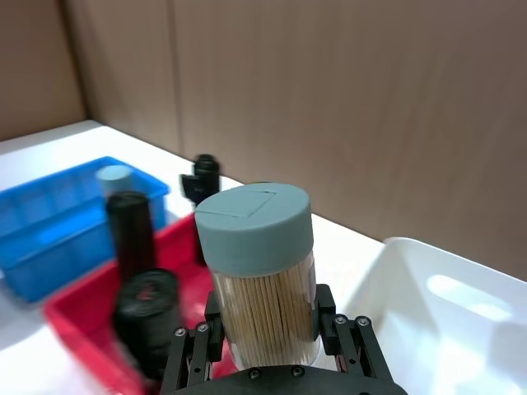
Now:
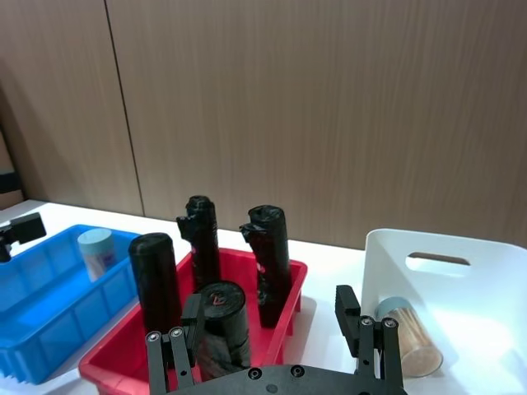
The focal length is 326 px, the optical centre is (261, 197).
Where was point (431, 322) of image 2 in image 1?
[437, 357]
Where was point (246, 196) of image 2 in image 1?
[279, 159]
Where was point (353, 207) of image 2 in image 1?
[393, 199]
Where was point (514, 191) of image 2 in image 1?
out of view
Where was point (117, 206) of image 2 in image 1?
[159, 141]
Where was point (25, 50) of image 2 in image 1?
out of view
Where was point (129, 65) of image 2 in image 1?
out of view
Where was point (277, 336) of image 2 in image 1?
hidden
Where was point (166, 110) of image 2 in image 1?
[212, 50]
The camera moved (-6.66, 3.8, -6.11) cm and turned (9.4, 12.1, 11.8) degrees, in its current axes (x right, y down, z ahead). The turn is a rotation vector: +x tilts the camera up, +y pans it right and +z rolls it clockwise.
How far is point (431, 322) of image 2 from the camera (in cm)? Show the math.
Same point in image 1: (437, 357)
Lens distortion: small
With the camera's turn undone = (437, 357) rotated by (-9.4, -12.1, -11.8) degrees = (400, 375)
Disparity in y = 375 - 322 = 53 px
Pixels from centre = 375 - 197 = 178 px
Depth = (focal length * move down - pixels from centre * move ahead) / disparity = (326 * 3.8 - 178 * (-6.11)) / 53 = (1238.8 - (-1087.58)) / 53 = 2326.38 / 53 = 43.9 cm
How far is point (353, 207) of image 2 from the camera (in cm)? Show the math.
Same point in image 1: (393, 199)
Lens distortion: small
With the camera's turn undone = (393, 199) rotated by (-9.4, -12.1, -11.8) degrees = (322, 232)
Disparity in x = 322 - 353 = -31 px
Pixels from centre = 322 - 261 = 61 px
Depth = (focal length * move right - pixels from centre * move ahead) / disparity = (326 * (-6.66) - 61 * (-6.11)) / (-31) = (-2171.16 - (-372.71)) / (-31) = -1798.45 / (-31) = 58.0 cm
